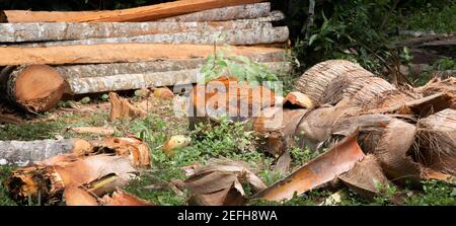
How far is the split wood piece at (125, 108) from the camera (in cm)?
814.1
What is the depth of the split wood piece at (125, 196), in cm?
530.5
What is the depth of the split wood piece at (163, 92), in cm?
900.8
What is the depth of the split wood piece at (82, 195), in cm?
535.2
